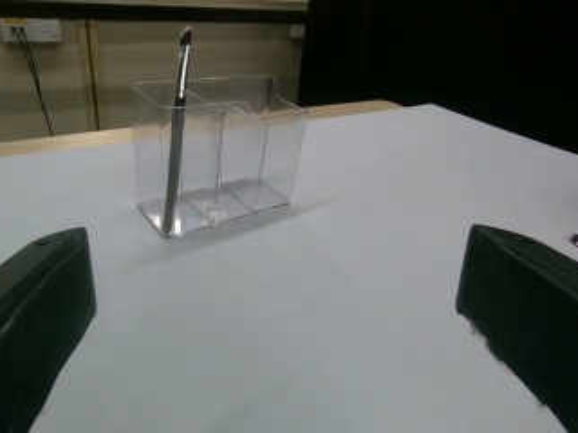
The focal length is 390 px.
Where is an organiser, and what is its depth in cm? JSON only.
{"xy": [242, 128], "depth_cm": 28.0}
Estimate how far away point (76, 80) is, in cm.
136.8
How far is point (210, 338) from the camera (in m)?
0.220
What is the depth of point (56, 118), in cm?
138.7
